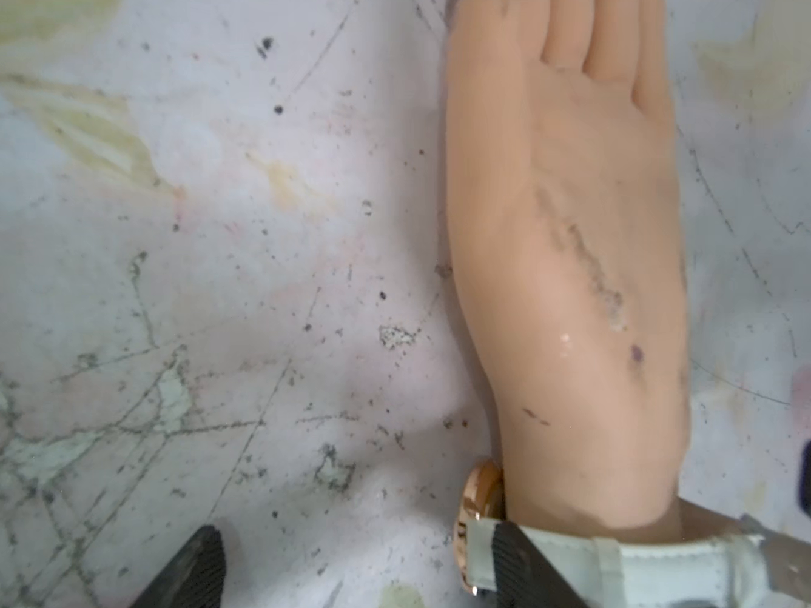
[INFO] lateral move to align with the white strap at [711, 573]: 9 centimetres to the right
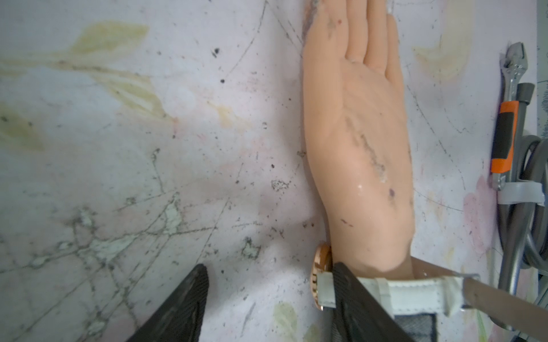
[INFO] lateral move to align with the white strap at [434, 295]: 7 centimetres to the right
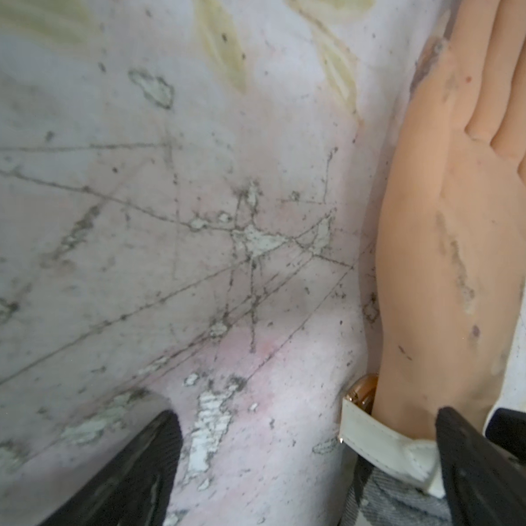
[INFO] lateral move to align with the white strap at [406, 458]: 4 centimetres to the right
